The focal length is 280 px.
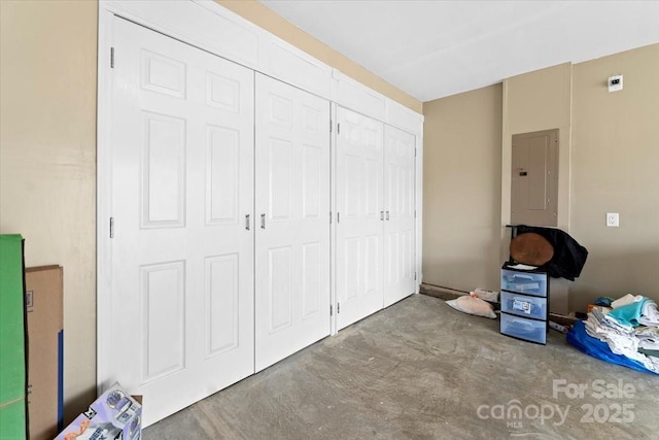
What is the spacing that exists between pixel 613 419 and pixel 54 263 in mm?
3137

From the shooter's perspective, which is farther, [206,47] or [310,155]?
[310,155]

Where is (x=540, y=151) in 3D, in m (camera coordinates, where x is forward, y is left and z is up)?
(3.15, -2.33, 0.75)

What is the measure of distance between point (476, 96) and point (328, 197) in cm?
256

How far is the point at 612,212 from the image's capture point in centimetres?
283

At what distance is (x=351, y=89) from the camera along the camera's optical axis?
2.92m

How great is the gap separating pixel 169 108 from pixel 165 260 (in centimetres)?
88

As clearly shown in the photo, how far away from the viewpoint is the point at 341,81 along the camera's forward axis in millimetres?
2791

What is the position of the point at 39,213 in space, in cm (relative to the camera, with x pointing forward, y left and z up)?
(130, 132, 3)

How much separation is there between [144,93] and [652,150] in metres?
4.13

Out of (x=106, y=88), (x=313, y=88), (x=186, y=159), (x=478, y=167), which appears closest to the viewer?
(x=106, y=88)

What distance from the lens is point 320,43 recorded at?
259cm

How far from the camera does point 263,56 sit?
2.10 meters

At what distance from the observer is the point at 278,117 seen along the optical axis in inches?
88.3

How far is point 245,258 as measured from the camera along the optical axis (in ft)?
6.66

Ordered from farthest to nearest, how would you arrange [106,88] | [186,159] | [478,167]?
1. [478,167]
2. [186,159]
3. [106,88]

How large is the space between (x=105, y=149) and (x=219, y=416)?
5.31ft

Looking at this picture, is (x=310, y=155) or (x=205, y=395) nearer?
(x=205, y=395)

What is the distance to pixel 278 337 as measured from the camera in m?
2.27

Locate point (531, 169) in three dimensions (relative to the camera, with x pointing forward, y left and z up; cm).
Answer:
(321, -228, 57)

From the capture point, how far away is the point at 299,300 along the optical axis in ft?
7.99

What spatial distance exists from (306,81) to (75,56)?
5.03 feet

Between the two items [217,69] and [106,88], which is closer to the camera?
[106,88]
